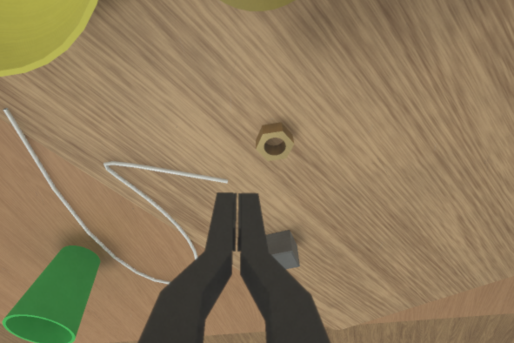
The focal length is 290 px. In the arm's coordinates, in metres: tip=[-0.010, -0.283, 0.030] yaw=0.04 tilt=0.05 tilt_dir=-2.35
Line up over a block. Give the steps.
Block: pixel (283, 248)
Going straight down, the gripper lands at: (244, 93)
Offset right in the image ≈ 0.043 m
Offset up in the image ≈ -0.151 m
Image right, in the arm's axes = (cos(yaw), sin(yaw)) = (cos(0.04), sin(0.04)) = (0.999, 0.040)
Image up, in the arm's axes = (-sin(yaw), cos(yaw)) = (-0.040, 0.999)
Move = offset right × image right + offset up × image up = 0.043 × (0.999, 0.040) + (-0.151) × (-0.040, 0.999) = (0.049, -0.149) m
New position = tip + move = (-0.010, -0.283) + (0.049, -0.149) = (0.039, -0.432) m
Length of the move = √(0.049² + (-0.149)²) = 0.157 m
Lined up before the move (within 0.02 m)? 0.157 ≥ 0.02, so no
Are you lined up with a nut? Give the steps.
Nut: pixel (277, 149)
Going straight down, the gripper lands at: (244, 93)
Offset right in the image ≈ 0.028 m
Offset up in the image ≈ -0.044 m
Image right, in the arm's axes = (cos(yaw), sin(yaw)) = (cos(0.04), sin(0.04)) = (0.999, 0.040)
Image up, in the arm's axes = (-sin(yaw), cos(yaw)) = (-0.040, 0.999)
Move = offset right × image right + offset up × image up = 0.028 × (0.999, 0.040) + (-0.044) × (-0.040, 0.999) = (0.030, -0.043) m
New position = tip + move = (-0.010, -0.283) + (0.030, -0.043) = (0.020, -0.326) m
Length of the move = √(0.030² + (-0.043)²) = 0.052 m
Lined up (within 0.02 m)? 0.052 ≥ 0.02, so no
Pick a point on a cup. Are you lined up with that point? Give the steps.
Cup: pixel (56, 299)
Going straight down, the gripper lands at: (244, 93)
Offset right in the image ≈ -0.176 m
Offset up in the image ≈ -0.193 m
Image right, in the arm's axes = (cos(yaw), sin(yaw)) = (cos(0.04), sin(0.04)) = (0.999, 0.040)
Image up, in the arm's axes = (-sin(yaw), cos(yaw)) = (-0.040, 0.999)
Move = offset right × image right + offset up × image up = -0.176 × (0.999, 0.040) + (-0.193) × (-0.040, 0.999) = (-0.168, -0.200) m
New position = tip + move = (-0.010, -0.283) + (-0.168, -0.200) = (-0.178, -0.483) m
Length of the move = √((-0.168)² + (-0.200)²) = 0.261 m
Lined up (within 0.02 m)? 0.261 ≥ 0.02, so no
